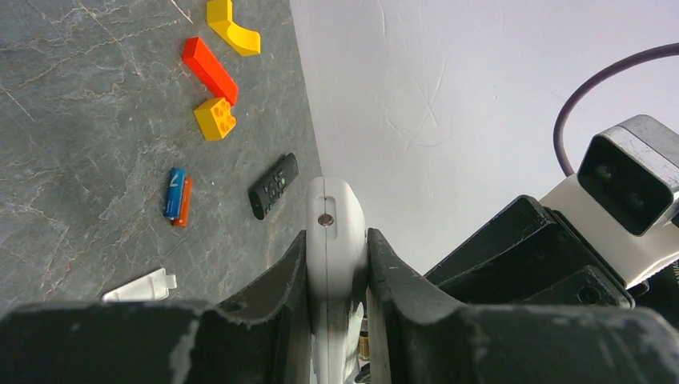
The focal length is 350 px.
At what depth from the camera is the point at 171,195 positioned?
0.28 meters

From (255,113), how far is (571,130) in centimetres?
60.5

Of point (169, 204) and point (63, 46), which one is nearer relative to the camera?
point (63, 46)

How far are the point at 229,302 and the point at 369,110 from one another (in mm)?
680

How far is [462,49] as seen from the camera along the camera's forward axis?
0.65m

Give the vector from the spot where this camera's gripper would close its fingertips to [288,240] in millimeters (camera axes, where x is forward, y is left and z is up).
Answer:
(386, 85, -55)

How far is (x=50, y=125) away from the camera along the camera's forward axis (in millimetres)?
196

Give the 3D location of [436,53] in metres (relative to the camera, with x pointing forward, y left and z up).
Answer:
(0.657, -0.175, 0.267)

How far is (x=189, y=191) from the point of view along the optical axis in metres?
0.30

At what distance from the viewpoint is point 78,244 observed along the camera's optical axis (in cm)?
20.7

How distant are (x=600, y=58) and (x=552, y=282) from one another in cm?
63.6

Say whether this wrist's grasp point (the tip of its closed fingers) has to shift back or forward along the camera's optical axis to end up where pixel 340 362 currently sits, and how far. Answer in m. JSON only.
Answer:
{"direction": "back", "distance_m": 0.030}

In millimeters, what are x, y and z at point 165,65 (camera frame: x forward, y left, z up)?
(292, 153, 109)

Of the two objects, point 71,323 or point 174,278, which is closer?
point 71,323

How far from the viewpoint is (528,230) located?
176 mm

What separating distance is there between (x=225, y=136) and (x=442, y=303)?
13.89 inches

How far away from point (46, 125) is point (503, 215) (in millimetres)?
260

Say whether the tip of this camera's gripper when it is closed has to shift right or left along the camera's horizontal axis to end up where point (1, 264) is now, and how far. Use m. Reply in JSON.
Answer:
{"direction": "left", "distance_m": 0.167}

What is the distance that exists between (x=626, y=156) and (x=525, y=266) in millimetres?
69

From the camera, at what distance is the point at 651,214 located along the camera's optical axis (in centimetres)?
15.1

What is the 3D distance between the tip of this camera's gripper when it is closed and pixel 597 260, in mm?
125

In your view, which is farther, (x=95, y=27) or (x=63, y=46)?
(x=95, y=27)

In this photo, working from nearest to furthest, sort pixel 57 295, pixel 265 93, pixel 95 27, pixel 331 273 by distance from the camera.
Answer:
pixel 331 273 < pixel 57 295 < pixel 95 27 < pixel 265 93

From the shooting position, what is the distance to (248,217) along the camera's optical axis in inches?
16.44

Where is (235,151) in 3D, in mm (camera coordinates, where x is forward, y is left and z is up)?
(398, 126, 48)

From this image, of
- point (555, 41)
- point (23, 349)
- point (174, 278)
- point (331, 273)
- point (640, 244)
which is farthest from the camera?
point (555, 41)

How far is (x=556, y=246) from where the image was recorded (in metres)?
0.17
